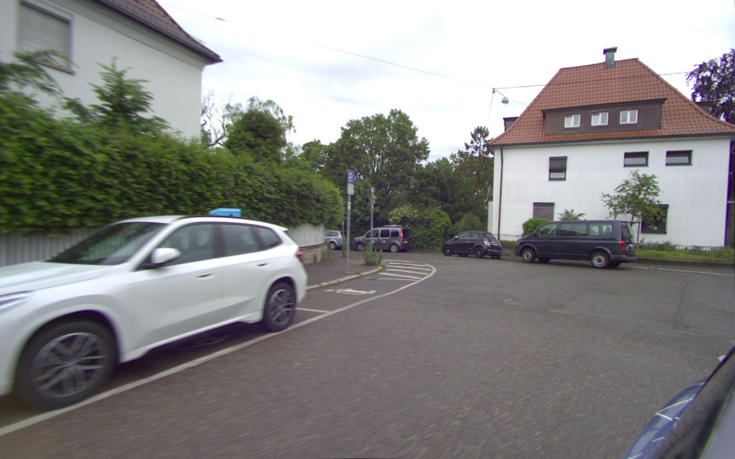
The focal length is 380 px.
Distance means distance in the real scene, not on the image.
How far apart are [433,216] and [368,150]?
8960mm

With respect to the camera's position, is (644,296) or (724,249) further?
(724,249)

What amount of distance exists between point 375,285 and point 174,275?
6.61m

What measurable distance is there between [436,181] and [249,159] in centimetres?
2409

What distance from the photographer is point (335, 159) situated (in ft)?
106

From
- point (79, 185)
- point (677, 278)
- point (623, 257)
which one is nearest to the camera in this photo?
point (79, 185)

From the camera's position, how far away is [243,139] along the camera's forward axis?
40.0ft

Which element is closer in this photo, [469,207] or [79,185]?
[79,185]

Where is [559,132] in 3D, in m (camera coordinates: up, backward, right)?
(5.53, -23.53, 12.21)

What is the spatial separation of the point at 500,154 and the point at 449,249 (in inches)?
307

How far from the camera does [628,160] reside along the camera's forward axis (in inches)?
873

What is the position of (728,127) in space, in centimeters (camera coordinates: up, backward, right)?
(487, -1971, 1898)

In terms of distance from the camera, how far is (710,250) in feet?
59.9

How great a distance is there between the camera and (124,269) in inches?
144

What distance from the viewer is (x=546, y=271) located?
1314cm

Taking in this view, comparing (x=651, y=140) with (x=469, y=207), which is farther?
(x=469, y=207)

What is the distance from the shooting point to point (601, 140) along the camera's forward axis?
22509mm

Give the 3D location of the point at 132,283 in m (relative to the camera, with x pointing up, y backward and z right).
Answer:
(-0.54, -3.64, -2.20)

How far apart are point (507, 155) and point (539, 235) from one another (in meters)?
8.92

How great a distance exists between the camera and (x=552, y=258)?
19015 mm

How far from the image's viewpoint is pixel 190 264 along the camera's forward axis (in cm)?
427

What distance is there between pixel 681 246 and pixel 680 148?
5478 mm

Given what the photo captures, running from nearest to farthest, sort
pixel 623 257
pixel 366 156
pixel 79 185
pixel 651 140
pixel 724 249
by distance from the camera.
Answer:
1. pixel 79 185
2. pixel 623 257
3. pixel 724 249
4. pixel 651 140
5. pixel 366 156
